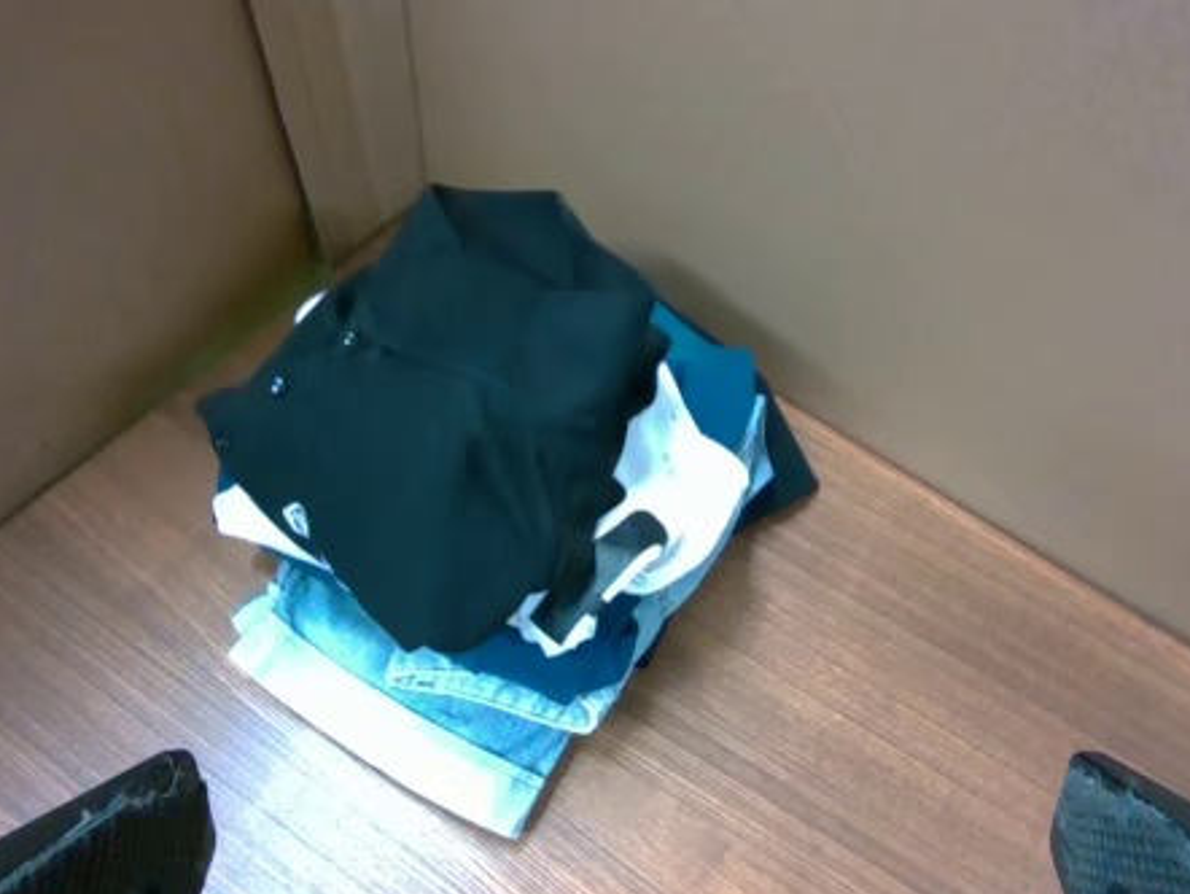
### Give me the range from the camera to the black garment @ column 418, row 434. (in m) Just the number.
0.387

### Planning a pinch grasp on the black garment @ column 418, row 434: how wide is it (m)? Just the number.
0.198

